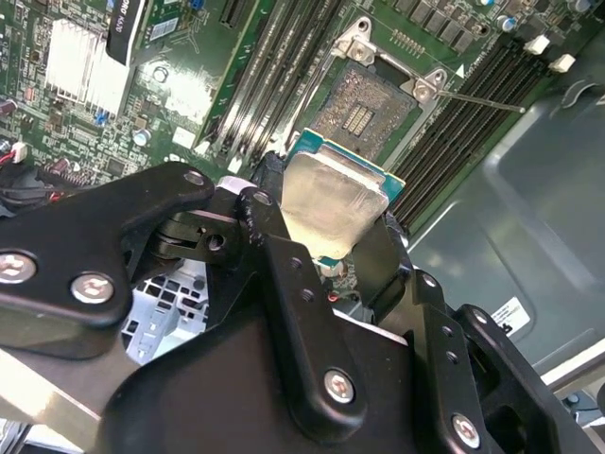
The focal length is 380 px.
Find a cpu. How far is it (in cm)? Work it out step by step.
Pixel: (331, 202)
Opposite edges: (283, 175), (370, 226)
Size in the image = √((370 − 283)² + (226 − 175)²) = 101 px
Physical size ≈ 4.1 cm
Distance = focal length × physical size ÷ size in the image = 380 × 4.1 ÷ 101 = 15.4 cm
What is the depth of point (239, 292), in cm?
9.3
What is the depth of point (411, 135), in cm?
24.6
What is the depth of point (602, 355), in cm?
14.2
